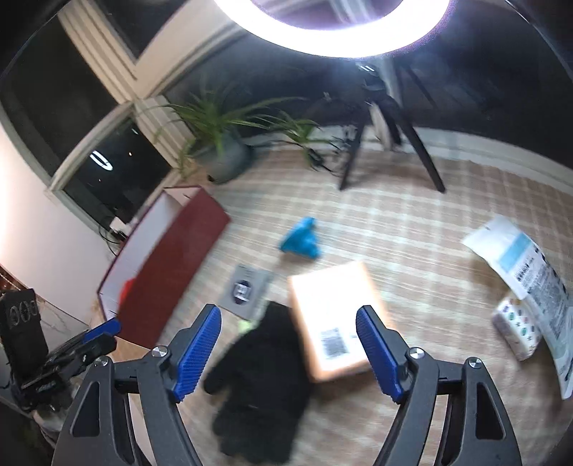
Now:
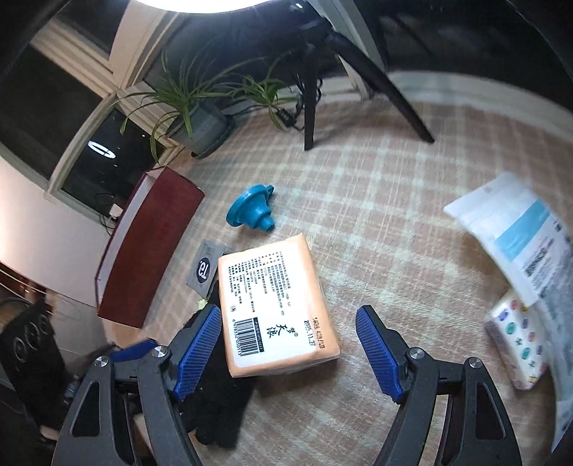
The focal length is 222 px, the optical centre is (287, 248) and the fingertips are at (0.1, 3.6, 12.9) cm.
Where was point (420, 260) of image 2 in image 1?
[443, 279]
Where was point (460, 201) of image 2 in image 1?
[471, 237]
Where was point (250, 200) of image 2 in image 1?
[304, 229]
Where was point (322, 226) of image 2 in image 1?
[364, 255]
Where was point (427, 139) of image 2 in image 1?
[441, 189]
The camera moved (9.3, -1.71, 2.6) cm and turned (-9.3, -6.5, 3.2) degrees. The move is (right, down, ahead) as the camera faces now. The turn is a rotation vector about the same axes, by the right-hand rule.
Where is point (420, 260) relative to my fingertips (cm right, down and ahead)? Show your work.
In image 1: (443, 279)
Lens distortion: too large to triangulate
Depth by eye ≈ 16.6 cm
Right of the camera ≈ 11.4 cm
Down from the camera ≈ 1.0 cm
Offset = (right, down, depth) − fingertips = (11.4, 1.0, 16.6) − (0.1, 3.6, 12.9) = (11.3, -2.6, 3.7) cm
Would the fingertips close on that exact spot? no
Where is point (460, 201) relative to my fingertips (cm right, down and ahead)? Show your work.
In image 1: (471, 237)
Lens distortion: too large to triangulate
Depth by eye ≈ 13.3 cm
Right of the camera ≈ 13.7 cm
Down from the camera ≈ -3.8 cm
Offset = (right, down, depth) − fingertips = (13.7, -3.8, 13.3) − (0.1, 3.6, 12.9) = (13.6, -7.4, 0.4) cm
Would the fingertips close on that exact spot? no
